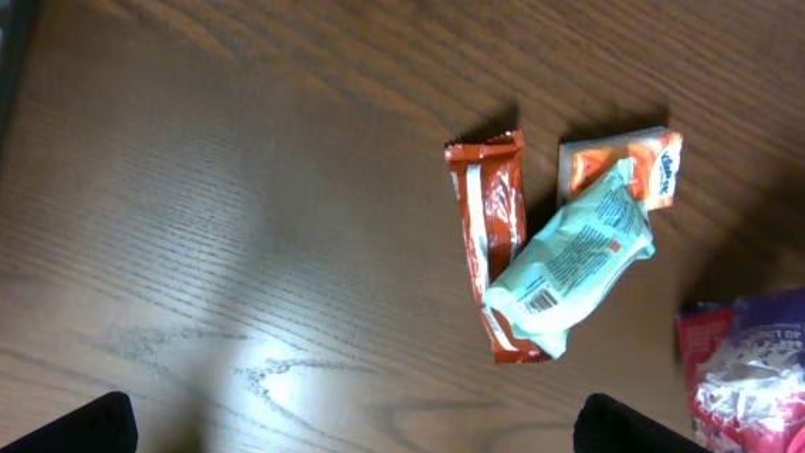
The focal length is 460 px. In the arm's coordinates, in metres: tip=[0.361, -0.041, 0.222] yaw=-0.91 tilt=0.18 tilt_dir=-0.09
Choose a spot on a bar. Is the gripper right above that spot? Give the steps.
Bar: at (490, 226)
Spot straight below the gripper: (310, 197)
Error right in the image ≈ 0.121 m
Error up in the image ≈ -0.017 m
Image right, in the arm's axes = (cos(yaw), sin(yaw)) = (cos(-0.91), sin(-0.91)) = (0.614, -0.790)
Image up, in the arm's axes = (-sin(yaw), cos(yaw)) = (0.790, 0.614)
Move = error right * image right + error up * image up = 0.121 * (0.614, -0.790) + (-0.017) * (0.790, 0.614) = (0.061, -0.106) m
Goal = tip + move = (0.361, -0.041) + (0.061, -0.106) = (0.422, -0.147) m
Length of the move = sqrt(0.061^2 + (-0.106)^2) = 0.122 m
Lined up (within 0.02 m)? 0.122 >= 0.02, so no
